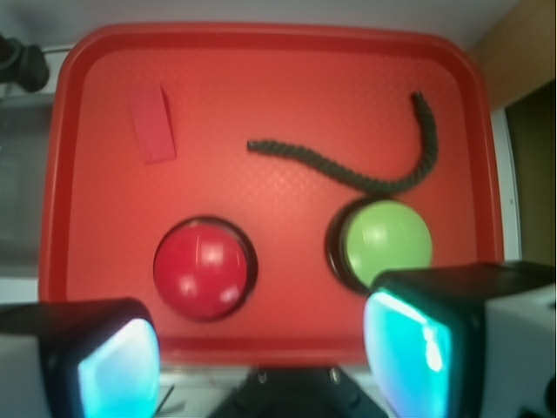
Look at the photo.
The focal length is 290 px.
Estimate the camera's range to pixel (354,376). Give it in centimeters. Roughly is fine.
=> 25 centimetres
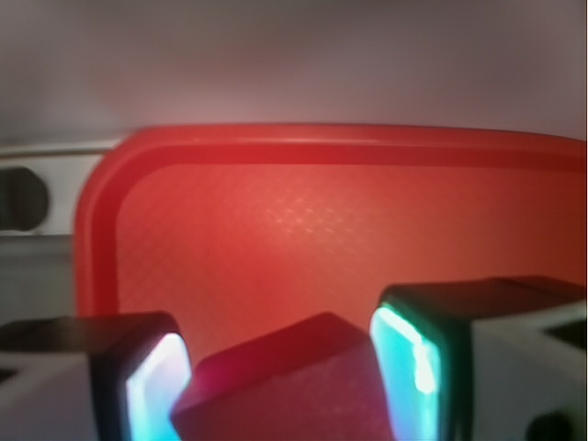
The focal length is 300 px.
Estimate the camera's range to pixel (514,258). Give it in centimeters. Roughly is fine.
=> 19 centimetres
